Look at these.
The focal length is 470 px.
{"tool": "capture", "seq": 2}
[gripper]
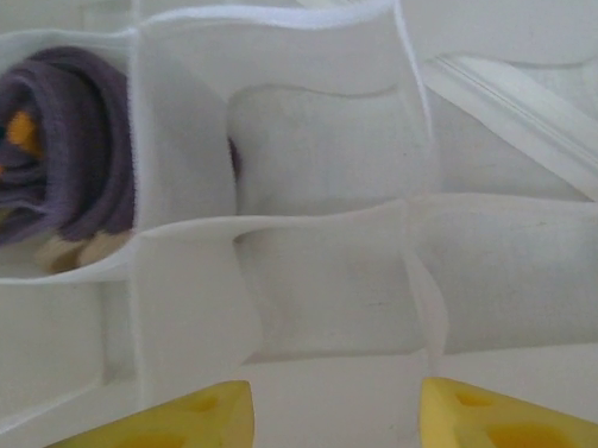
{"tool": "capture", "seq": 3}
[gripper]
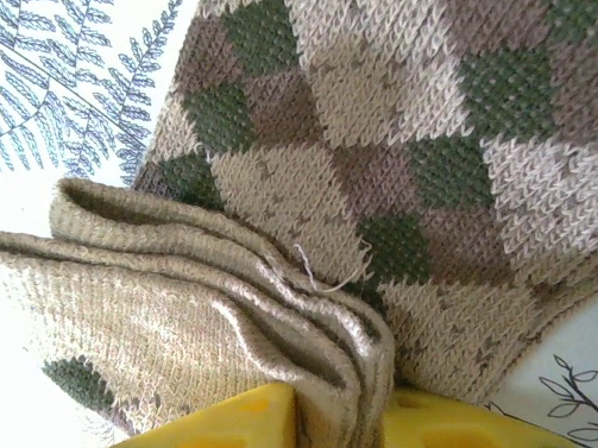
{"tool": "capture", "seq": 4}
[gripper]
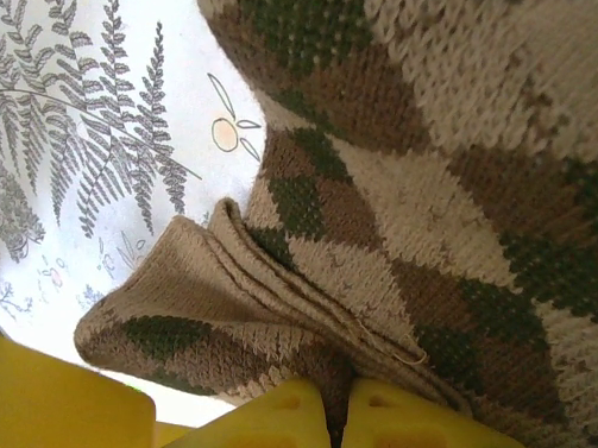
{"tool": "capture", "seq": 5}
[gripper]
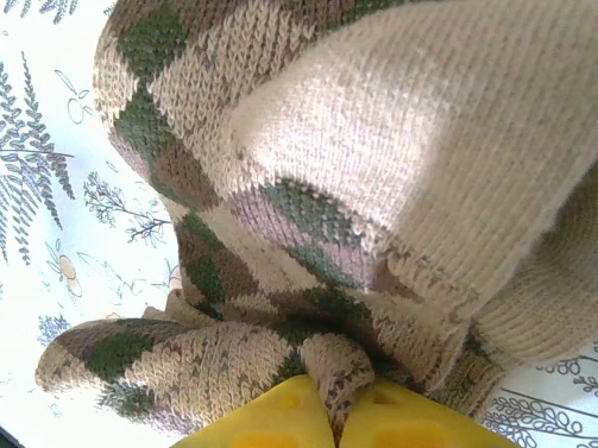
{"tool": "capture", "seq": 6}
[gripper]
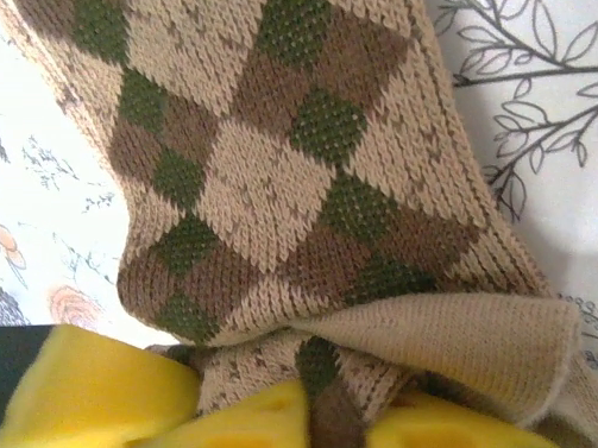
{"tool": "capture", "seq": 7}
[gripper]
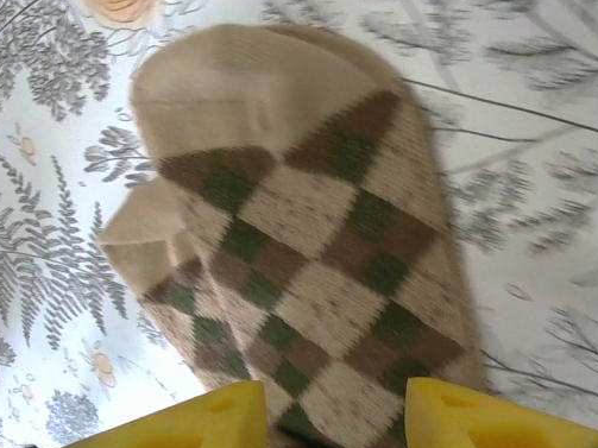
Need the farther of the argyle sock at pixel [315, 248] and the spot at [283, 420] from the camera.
spot at [283, 420]
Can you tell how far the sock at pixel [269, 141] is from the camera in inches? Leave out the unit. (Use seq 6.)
3.3
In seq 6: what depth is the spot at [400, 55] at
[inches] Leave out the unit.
2.7
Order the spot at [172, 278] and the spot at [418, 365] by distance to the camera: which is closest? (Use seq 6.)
spot at [418, 365]
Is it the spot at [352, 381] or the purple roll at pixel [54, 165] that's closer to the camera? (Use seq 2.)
purple roll at pixel [54, 165]
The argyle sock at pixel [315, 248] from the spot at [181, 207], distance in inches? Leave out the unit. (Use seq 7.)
1.7
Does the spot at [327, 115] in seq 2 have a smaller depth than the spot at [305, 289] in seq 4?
no
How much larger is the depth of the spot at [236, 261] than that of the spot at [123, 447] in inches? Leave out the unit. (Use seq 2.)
5.4
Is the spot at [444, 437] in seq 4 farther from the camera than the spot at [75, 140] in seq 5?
no
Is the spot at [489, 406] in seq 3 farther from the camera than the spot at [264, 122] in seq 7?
no
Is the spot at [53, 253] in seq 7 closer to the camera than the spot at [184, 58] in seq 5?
no
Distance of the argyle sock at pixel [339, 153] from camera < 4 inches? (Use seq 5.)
yes
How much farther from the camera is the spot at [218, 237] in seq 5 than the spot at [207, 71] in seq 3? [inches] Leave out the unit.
0.8
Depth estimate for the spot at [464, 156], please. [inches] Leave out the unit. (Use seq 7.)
4.3
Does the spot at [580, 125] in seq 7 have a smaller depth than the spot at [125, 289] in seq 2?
yes
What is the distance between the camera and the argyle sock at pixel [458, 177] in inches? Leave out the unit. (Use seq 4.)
2.5
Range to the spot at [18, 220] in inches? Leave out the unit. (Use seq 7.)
8.6
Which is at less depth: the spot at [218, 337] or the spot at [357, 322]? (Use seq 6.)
spot at [357, 322]
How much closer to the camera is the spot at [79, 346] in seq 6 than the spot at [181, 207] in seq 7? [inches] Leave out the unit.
1.4
